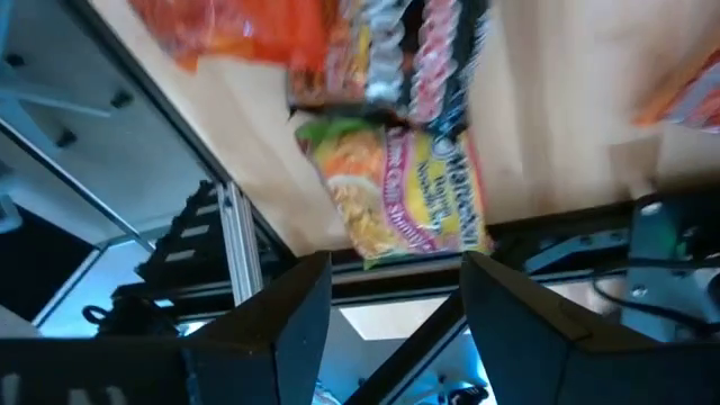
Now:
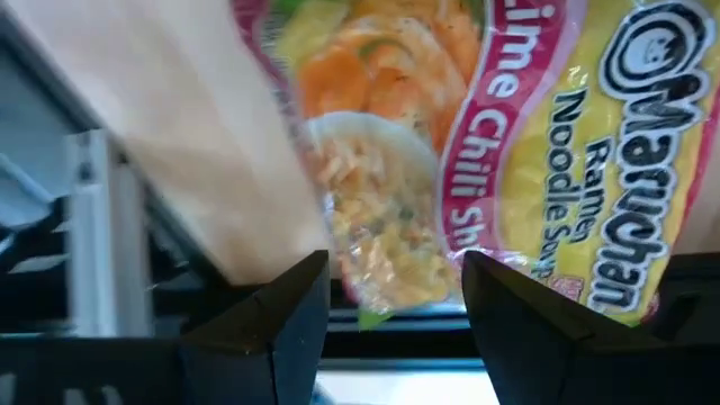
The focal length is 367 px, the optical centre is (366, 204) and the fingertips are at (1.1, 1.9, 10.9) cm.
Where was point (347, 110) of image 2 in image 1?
[342, 175]
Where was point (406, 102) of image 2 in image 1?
[362, 170]
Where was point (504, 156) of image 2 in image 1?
[403, 185]
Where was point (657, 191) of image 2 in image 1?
[468, 193]
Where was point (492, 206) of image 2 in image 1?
[404, 204]
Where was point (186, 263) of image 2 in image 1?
[270, 247]
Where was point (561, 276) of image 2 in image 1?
[447, 233]
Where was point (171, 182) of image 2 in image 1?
[263, 203]
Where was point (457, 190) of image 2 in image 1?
[388, 200]
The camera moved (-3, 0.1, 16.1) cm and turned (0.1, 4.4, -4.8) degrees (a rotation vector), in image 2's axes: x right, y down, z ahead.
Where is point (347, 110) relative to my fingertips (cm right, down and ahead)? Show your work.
In image 1: (342, 175)
Lens distortion: small
Corrected for the turn = (342, 175) rotated by (-0.1, -4.4, 4.8) degrees = (316, 172)
Disparity in y = 172 − 110 = 62 px
Pixels from centre = 172 − 204 = -32 px
Depth = (focal length × move down − pixels from centre × move ahead) / disparity = (367 × 0.1 − (-32) × 16.1) / 62 = (36.7 − (-515.2)) / 62 = 551.9 / 62 = 8.9 cm
Right of the camera = (x − centre x) × depth / focal length = (347 − 366) × 8.9 / 367 = -0.5 cm
Down from the camera = (y − centre y) × depth / focal length = (110 − 204) × 8.9 / 367 = -2.3 cm
Offset = (right, down, depth) − fingertips = (-0.5, -2.3, 8.9) − (1.1, 1.9, 10.9) = (-1.6, -4.2, -2.0) cm
Would the fingertips close on that exact spot? no
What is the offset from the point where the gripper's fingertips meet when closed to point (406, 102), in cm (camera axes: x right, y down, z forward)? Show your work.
In image 1: (362, 170)
Lens distortion: small
Corrected for the turn = (362, 170) rotated by (-0.1, -4.4, 4.8) degrees = (337, 169)
Disparity in x = 337 − 406 = -69 px
Pixels from centre = 337 − 366 = -29 px
Depth = (focal length × move right − pixels from centre × move ahead) / disparity = (367 × (-3) − (-29) × 16.1) / (-69) = (-1101 − (-466.9)) / (-69) = -634.1 / (-69) = 9.2 cm
Right of the camera = (x − centre x) × depth / focal length = (406 − 366) × 9.2 / 367 = 1.0 cm
Down from the camera = (y − centre y) × depth / focal length = (102 − 204) × 9.2 / 367 = -2.6 cm
Offset = (right, down, depth) − fingertips = (1.0, -2.6, 9.2) − (1.1, 1.9, 10.9) = (-0.1, -4.5, -1.7) cm
Would the fingertips close on that exact spot? no
